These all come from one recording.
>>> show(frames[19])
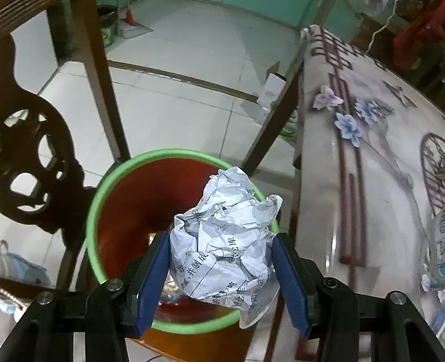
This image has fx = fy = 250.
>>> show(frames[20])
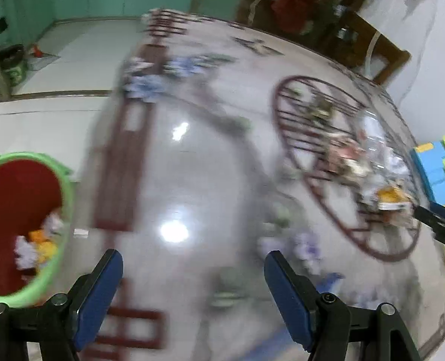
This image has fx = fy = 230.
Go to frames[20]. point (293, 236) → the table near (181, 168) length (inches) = 6
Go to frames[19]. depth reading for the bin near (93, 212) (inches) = 11
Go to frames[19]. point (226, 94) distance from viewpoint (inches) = 54
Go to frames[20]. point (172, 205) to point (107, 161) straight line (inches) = 3
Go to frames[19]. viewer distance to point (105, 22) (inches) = 48
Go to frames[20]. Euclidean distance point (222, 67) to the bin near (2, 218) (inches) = 20
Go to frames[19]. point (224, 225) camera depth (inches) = 4
